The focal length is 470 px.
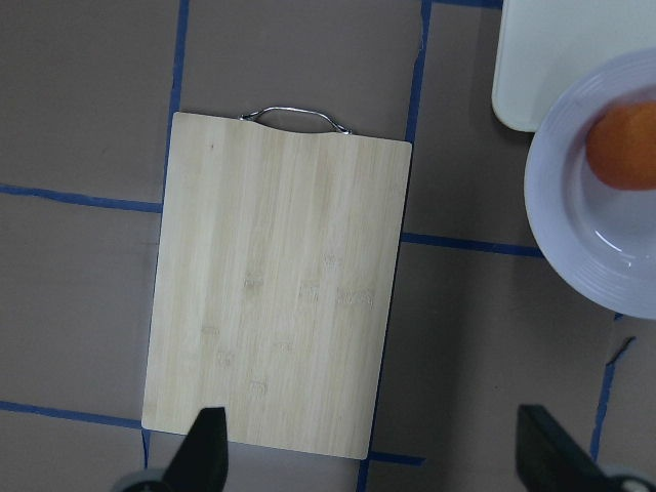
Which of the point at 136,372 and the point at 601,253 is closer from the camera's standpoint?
the point at 601,253

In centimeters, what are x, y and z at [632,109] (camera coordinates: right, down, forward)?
(23.3, -10.6, 36.7)

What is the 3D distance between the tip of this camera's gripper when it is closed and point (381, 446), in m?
0.384

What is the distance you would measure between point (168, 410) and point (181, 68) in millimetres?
355

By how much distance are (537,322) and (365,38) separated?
336mm

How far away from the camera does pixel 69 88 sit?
48.0cm

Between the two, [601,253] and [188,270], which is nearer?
[601,253]

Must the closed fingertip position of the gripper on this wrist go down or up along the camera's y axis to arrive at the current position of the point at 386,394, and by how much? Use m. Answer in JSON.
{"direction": "down", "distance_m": 0.099}

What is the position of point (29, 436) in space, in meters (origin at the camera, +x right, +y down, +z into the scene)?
(-0.334, 0.210, 0.519)

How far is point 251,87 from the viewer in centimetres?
47.5

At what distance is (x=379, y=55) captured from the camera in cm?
46.8

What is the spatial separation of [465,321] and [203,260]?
0.278 m

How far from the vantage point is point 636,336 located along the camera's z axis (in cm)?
48.7

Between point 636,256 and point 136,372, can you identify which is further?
point 136,372

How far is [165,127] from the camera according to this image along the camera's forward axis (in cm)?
48.1

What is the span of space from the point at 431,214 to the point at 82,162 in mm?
361

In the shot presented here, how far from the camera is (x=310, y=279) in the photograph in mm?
485

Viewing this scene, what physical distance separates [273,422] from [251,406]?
2.9 centimetres

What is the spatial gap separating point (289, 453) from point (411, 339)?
181mm

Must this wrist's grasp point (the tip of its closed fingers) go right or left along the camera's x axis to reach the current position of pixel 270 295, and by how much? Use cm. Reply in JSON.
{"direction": "left", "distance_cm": 7.6}

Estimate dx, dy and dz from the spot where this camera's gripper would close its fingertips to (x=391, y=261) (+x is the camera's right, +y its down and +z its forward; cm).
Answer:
(4.8, -4.1, 32.2)

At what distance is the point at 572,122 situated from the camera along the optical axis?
390mm

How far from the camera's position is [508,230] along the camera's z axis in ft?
1.579

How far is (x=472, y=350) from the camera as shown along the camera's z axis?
0.494 meters

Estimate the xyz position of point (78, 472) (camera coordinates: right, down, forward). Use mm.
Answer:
(-281, 251, 521)
